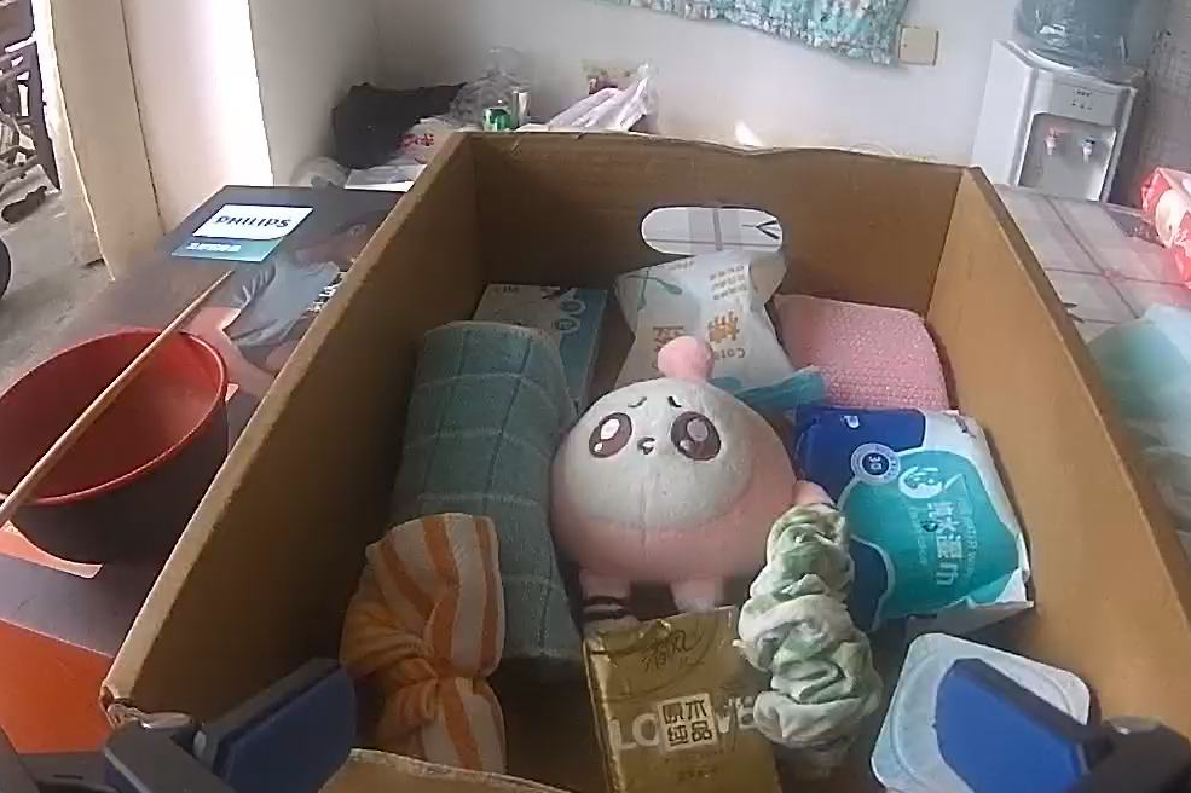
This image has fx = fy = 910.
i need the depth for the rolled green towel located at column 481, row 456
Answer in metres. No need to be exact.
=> Its depth is about 0.34 m.
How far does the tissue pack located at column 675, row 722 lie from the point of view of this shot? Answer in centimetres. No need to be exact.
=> 28 cm, roughly.
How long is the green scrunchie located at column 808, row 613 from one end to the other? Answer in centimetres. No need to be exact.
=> I'd guess 9 cm.
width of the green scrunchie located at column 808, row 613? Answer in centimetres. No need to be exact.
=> Maybe 4 cm.
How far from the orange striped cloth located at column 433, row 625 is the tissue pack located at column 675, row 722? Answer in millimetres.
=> About 83 mm.
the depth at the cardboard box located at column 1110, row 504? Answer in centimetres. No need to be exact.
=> Roughly 27 cm.
